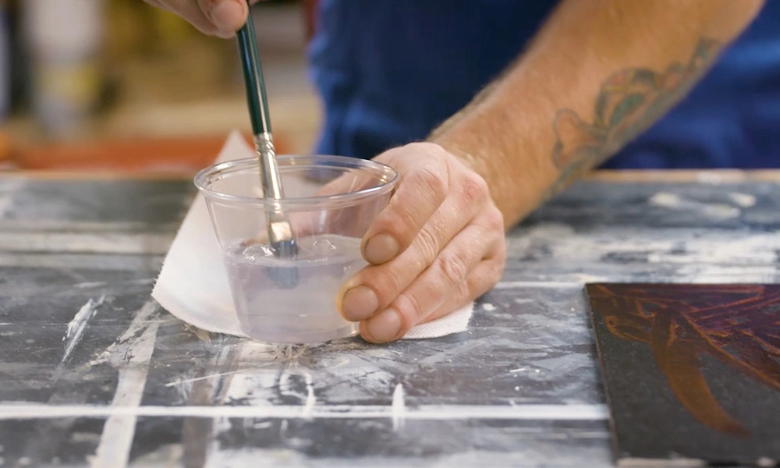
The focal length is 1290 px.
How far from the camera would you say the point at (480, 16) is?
836 mm

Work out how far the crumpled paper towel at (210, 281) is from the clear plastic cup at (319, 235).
82 mm

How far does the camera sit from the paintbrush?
576 mm

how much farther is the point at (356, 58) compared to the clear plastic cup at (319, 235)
341 mm

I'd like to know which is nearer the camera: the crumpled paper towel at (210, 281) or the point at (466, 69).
the crumpled paper towel at (210, 281)

